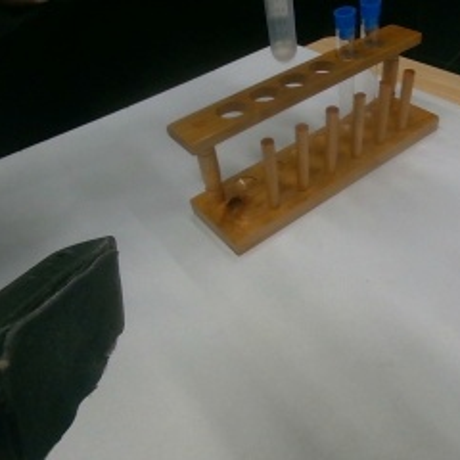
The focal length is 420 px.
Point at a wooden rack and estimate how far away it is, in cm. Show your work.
Pixel: (250, 204)
Opposite edges: (205, 188), (411, 94)
Apparent size = √((411 - 205)² + (188 - 94)²) = 226 px
Physical size ≈ 19.3 cm
Distance from the camera = focal length × physical size / apparent size = 420 × 19.3 / 226 = 35.9 cm
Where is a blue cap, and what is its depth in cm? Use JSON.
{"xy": [347, 33], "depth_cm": 32.6}
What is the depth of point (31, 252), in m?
0.335
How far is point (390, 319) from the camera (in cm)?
26.4
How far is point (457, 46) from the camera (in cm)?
144.8
